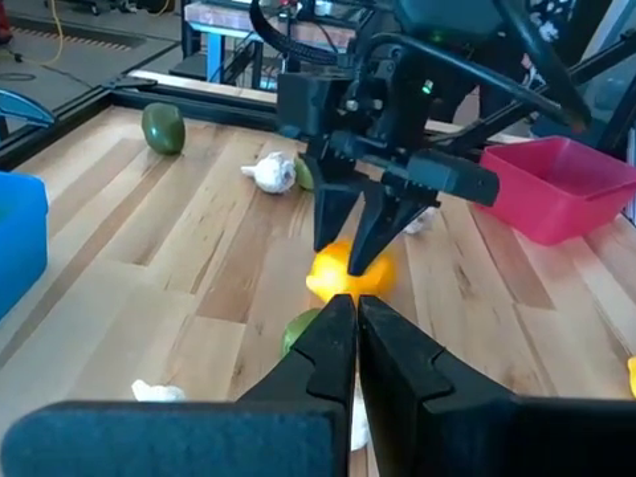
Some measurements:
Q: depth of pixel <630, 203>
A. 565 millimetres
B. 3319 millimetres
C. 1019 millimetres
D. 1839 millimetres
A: A.
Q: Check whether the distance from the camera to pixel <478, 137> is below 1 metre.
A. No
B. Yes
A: B.
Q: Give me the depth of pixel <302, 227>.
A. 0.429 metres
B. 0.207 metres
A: A.
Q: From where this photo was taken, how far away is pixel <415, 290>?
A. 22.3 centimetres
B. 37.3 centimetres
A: B.
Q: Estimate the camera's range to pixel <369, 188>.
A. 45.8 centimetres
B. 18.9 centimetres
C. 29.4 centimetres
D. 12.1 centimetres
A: C.
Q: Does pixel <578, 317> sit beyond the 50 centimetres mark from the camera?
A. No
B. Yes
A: A.
